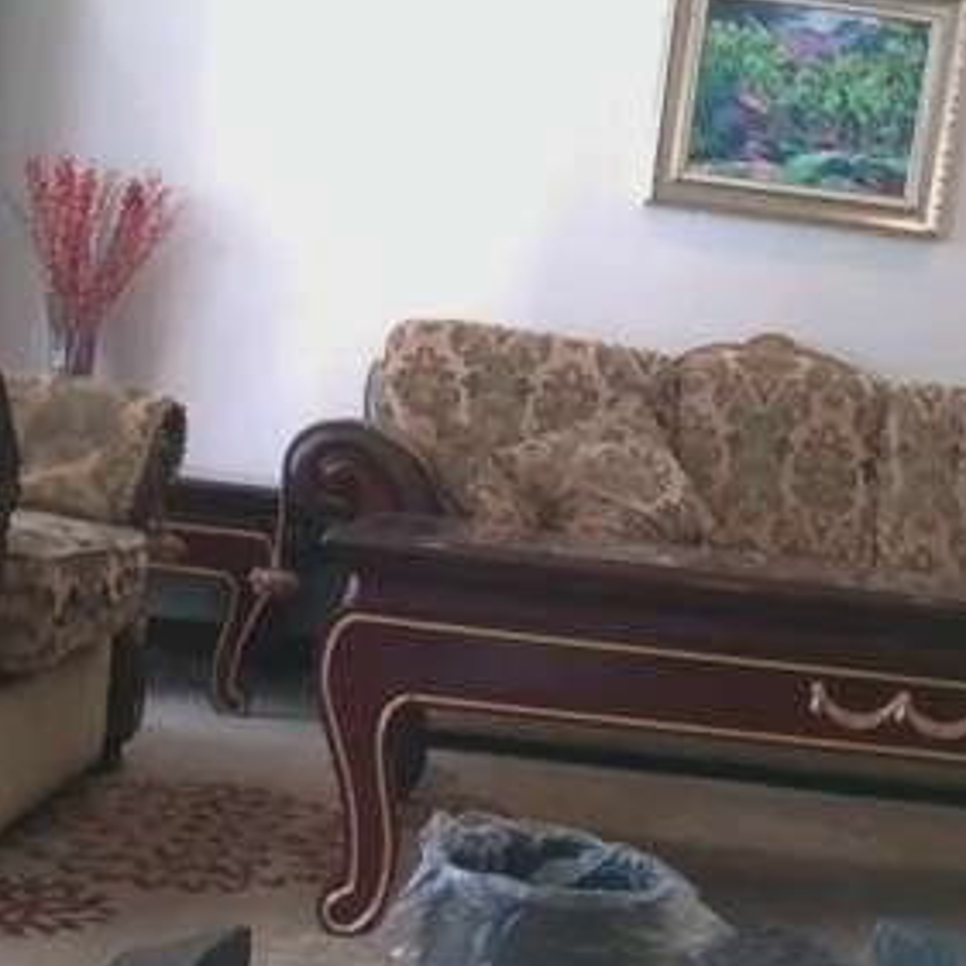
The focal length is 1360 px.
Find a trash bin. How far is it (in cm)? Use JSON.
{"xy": [541, 929], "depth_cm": 108.9}
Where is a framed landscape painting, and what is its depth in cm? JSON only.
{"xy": [809, 108], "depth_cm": 350.3}
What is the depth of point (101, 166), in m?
3.51
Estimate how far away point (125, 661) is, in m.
2.20
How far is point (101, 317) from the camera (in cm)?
342.3
